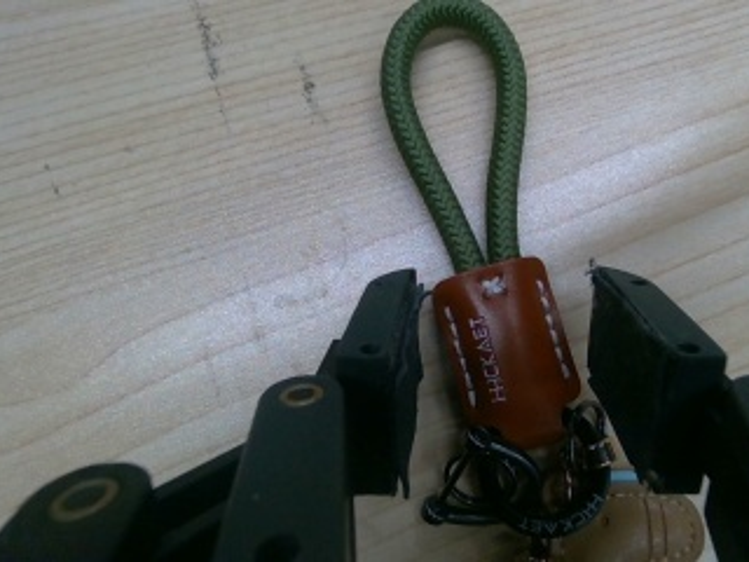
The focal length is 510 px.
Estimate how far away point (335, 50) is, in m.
0.122
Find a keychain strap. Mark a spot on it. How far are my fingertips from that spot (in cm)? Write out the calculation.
Where the fingertips would meet: pixel (495, 315), depth ≈ 11.4 cm
Keychain strap: pixel (443, 204), depth ≈ 11.4 cm
Forward = object depth - fingertip depth = 11.4 - 11.4 = 0.0 cm
Right of the fingertips ≈ -1.2 cm
Down from the fingertips ≈ -2.5 cm
Total distance = √(forward² + right² + down²) = √(0.0² + (-1.2)² + (-2.5)²) = 2.8 cm
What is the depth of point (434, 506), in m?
0.109
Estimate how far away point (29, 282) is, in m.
0.114
